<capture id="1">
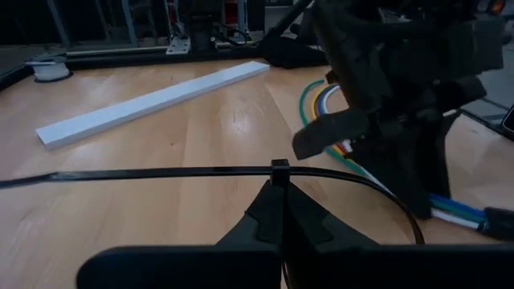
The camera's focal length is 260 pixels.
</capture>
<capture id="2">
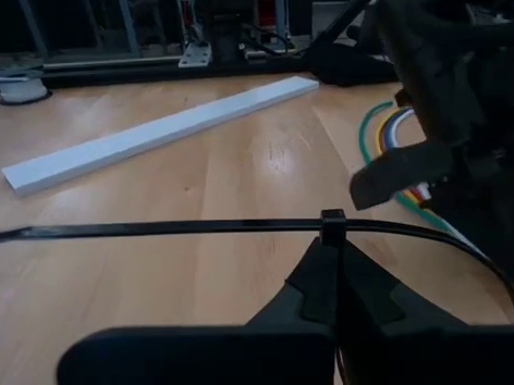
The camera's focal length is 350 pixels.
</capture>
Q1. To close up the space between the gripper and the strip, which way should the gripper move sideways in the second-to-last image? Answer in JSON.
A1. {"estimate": "left"}

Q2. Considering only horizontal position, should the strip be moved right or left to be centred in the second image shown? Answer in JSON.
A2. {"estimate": "right"}

